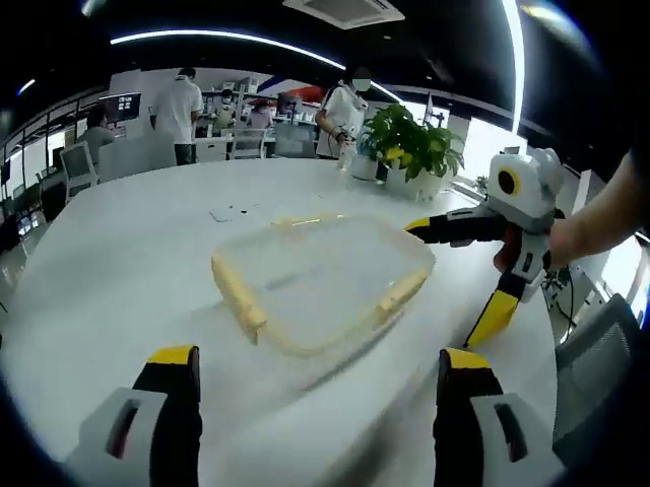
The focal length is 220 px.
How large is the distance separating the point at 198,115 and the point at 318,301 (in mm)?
2702

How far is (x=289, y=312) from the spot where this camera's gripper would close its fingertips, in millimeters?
79

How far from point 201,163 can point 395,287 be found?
0.914 metres

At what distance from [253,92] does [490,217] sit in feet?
20.480

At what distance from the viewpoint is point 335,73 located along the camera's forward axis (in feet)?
13.529

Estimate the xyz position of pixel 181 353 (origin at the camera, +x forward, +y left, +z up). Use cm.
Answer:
(7.6, 6.6, -4.8)

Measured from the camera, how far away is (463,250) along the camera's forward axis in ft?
1.345

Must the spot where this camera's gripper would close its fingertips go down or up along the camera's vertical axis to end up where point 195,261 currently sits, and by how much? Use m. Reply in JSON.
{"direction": "up", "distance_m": 0.038}

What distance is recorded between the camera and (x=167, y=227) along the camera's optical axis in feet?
0.933

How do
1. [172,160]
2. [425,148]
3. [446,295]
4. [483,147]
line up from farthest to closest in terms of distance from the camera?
[483,147] → [172,160] → [425,148] → [446,295]

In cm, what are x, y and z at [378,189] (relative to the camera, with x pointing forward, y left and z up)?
(73.5, -20.0, 22.3)

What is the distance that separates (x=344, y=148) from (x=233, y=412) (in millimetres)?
949

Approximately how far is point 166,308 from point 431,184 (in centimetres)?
75.8

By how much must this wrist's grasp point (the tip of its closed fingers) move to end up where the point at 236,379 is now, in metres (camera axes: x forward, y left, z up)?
(0.003, 0.061, -0.044)

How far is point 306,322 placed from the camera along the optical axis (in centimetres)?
19.1

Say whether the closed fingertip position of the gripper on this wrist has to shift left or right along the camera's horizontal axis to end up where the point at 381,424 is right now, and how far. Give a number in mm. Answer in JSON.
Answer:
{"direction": "right", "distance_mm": 44}

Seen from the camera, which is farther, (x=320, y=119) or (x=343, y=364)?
(x=320, y=119)

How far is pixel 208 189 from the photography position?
46.6 centimetres

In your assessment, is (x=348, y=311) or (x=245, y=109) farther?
(x=245, y=109)

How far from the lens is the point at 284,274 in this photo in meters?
0.244

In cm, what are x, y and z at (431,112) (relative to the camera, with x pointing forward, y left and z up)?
(164.2, -110.3, 141.4)

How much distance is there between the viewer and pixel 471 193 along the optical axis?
2.417m

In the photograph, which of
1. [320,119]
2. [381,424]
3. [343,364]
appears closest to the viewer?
[381,424]

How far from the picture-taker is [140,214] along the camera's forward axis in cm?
30.8

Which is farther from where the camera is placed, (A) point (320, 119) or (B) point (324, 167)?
(A) point (320, 119)

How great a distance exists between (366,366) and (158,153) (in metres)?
1.276

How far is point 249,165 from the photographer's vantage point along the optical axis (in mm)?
753
